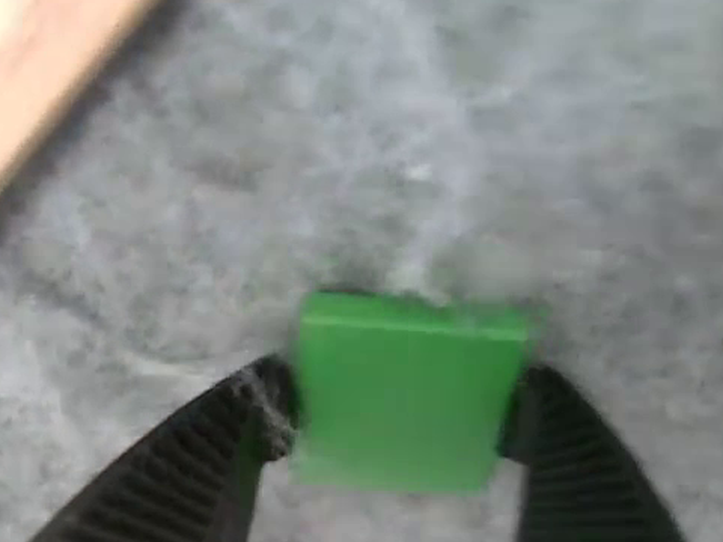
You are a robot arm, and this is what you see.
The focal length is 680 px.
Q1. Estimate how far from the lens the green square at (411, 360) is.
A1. 109 millimetres

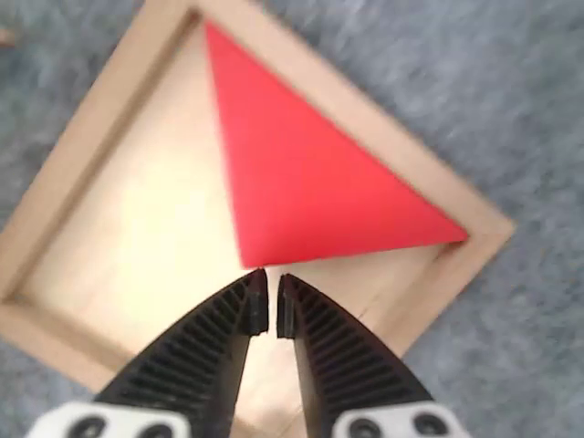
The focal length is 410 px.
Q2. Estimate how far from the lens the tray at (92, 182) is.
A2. 125 millimetres

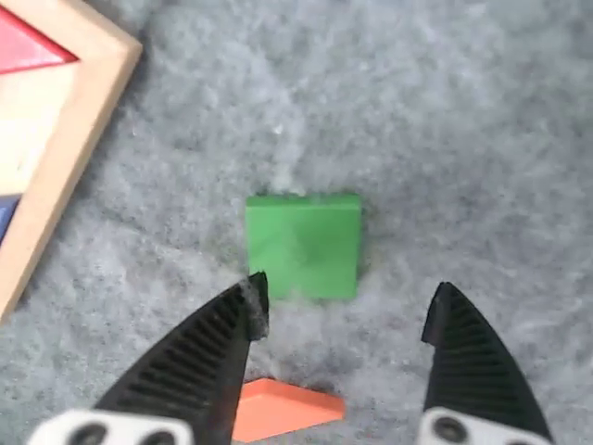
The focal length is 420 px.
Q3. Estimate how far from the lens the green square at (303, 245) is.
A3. 136 millimetres

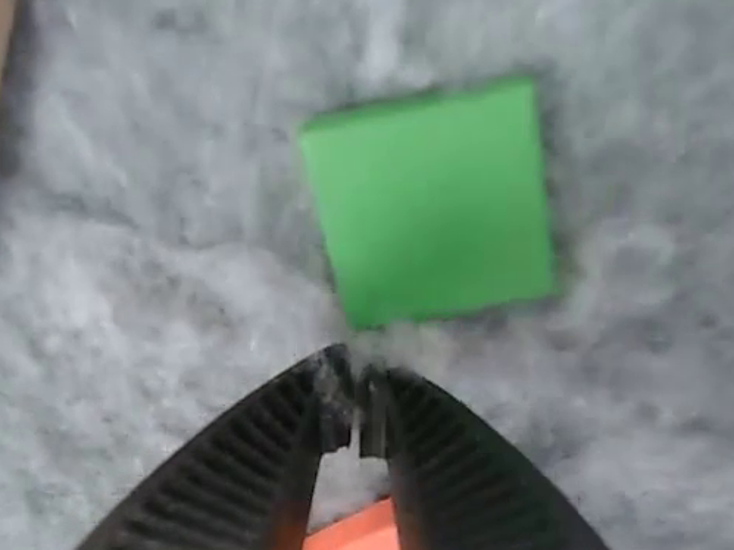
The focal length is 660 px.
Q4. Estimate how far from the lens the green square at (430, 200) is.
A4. 104 millimetres

